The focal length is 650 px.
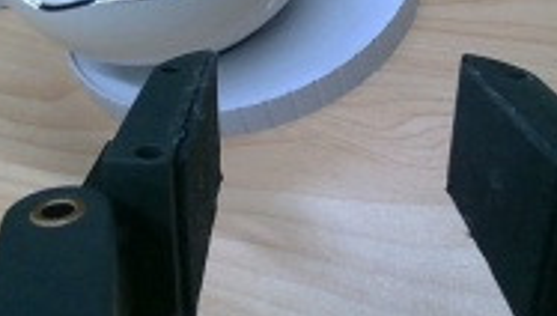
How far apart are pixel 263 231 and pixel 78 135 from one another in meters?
0.100

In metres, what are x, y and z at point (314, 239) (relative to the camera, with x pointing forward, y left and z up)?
(0.222, -0.012, -0.027)

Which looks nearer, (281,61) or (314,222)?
(314,222)

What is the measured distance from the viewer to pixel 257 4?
0.756 feet

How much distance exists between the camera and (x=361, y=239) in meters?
0.218

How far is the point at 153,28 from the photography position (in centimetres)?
21.9

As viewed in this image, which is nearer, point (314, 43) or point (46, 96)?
point (314, 43)

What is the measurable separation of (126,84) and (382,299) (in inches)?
5.40

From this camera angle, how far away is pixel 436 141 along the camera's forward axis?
9.22 inches

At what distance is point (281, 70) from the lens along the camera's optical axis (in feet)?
0.830

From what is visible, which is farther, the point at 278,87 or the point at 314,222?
the point at 278,87

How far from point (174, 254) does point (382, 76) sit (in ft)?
0.639

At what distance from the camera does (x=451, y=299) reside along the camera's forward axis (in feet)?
0.656

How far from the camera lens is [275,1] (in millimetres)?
237

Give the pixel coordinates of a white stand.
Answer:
[355, 10]

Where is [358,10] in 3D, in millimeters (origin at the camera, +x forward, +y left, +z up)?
(263, -33, 61)

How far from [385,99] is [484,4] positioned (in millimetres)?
65

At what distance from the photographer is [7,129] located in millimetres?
291
